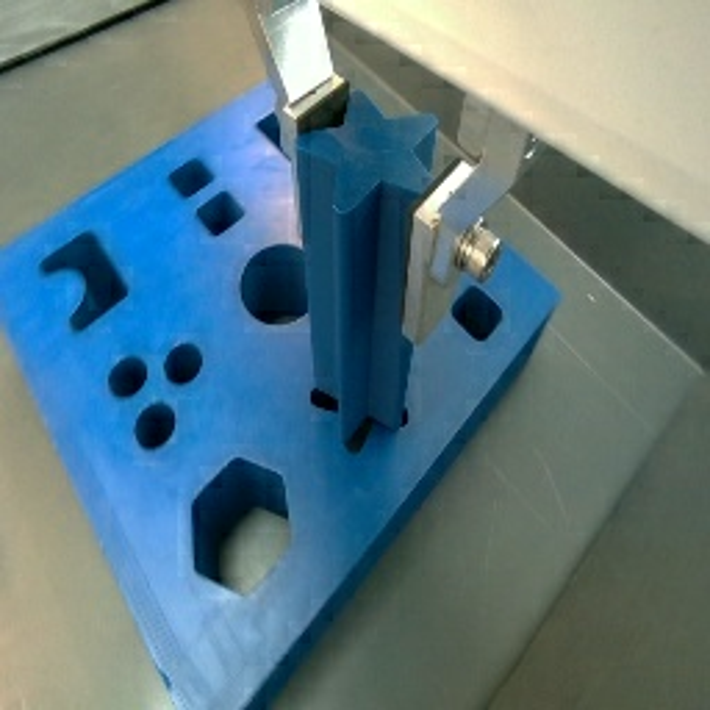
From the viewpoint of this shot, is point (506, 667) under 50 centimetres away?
yes

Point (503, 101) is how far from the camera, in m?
0.080 metres

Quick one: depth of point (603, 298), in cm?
30.0 centimetres

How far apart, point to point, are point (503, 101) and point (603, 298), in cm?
26.7 centimetres

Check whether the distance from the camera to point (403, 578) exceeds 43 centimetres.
no

